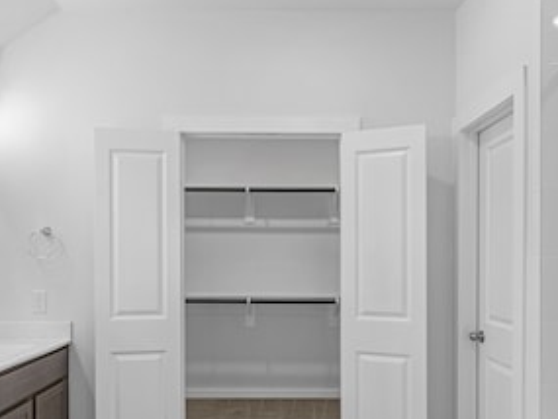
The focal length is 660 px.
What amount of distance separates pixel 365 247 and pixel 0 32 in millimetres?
2236

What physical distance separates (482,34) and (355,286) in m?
1.39

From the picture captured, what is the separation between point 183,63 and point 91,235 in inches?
42.3

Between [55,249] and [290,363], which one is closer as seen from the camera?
[55,249]

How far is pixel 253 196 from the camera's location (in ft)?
19.6

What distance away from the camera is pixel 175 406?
345 centimetres

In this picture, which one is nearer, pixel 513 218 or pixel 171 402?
pixel 513 218

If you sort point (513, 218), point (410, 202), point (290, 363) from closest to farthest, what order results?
point (513, 218) < point (410, 202) < point (290, 363)

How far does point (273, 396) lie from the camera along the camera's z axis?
5915 millimetres

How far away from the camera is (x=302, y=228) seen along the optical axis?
5948 millimetres

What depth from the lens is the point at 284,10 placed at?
376 centimetres

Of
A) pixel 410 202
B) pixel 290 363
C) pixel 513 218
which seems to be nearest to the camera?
pixel 513 218

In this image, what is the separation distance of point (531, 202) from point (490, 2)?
1088 millimetres

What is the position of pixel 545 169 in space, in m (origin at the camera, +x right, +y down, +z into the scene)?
(1.02, -0.15, 2.58)

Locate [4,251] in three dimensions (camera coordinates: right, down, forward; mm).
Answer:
(-1505, 236, 3601)

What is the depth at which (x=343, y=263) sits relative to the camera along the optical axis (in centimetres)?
358

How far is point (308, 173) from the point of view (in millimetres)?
5966

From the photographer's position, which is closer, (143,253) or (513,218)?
(513,218)

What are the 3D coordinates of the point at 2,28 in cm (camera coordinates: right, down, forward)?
(-145, -94, 356)

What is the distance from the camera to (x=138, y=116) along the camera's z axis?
12.1ft

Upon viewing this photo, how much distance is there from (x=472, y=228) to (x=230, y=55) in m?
1.61

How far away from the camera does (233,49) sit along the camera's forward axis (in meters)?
3.74

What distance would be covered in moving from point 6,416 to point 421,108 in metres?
2.61
